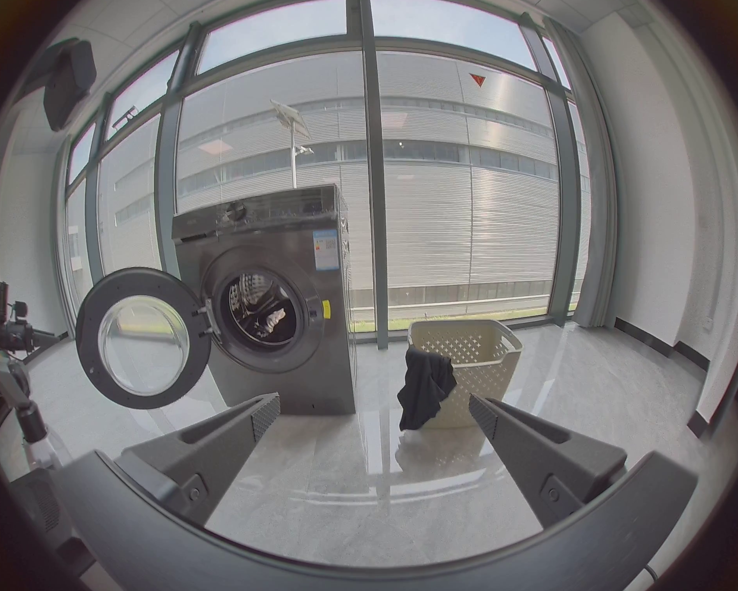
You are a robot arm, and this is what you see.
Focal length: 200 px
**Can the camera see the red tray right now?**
nope

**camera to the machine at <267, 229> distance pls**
51.7 centimeters

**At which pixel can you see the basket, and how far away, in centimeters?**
<478, 346>, 78.0 centimeters

